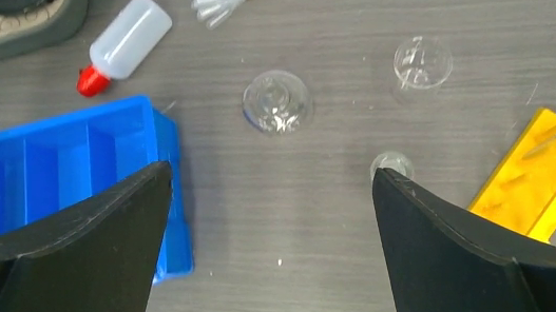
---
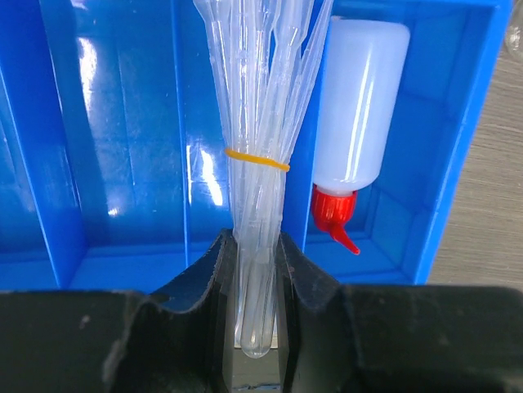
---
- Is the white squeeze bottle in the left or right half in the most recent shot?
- right
